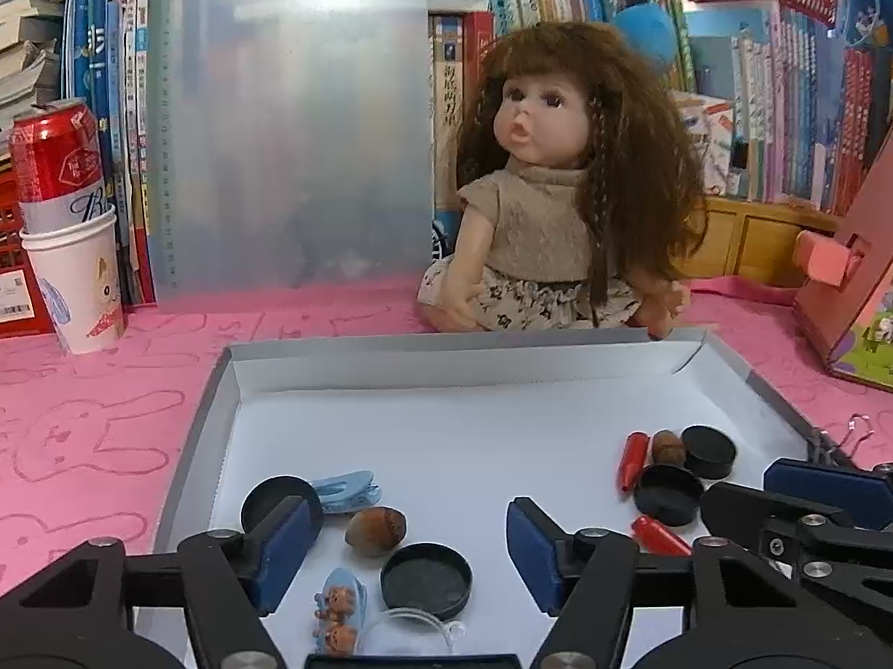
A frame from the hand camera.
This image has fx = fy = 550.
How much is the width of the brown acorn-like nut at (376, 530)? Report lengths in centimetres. 2.4 cm.
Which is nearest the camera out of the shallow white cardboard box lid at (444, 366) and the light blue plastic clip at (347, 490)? The light blue plastic clip.
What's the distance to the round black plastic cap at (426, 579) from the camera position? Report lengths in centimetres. 19.6 cm.
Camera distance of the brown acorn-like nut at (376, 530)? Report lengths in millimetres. 203 mm.
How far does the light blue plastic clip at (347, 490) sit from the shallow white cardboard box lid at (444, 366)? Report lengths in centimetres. 11.3 cm.
